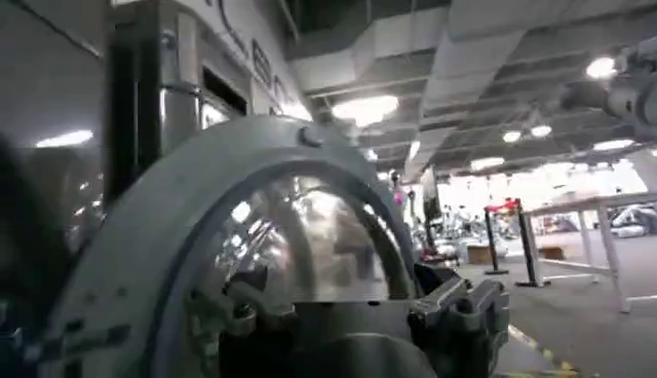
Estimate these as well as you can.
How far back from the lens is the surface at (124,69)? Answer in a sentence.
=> It's about 453 millimetres away.
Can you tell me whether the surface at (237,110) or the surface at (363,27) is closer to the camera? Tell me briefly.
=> Going with the surface at (237,110).
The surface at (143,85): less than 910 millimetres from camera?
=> Yes.
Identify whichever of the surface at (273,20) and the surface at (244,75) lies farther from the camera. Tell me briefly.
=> The surface at (273,20), I'd say.
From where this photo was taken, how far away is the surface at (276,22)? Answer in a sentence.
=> The surface at (276,22) sits about 4815 millimetres away.
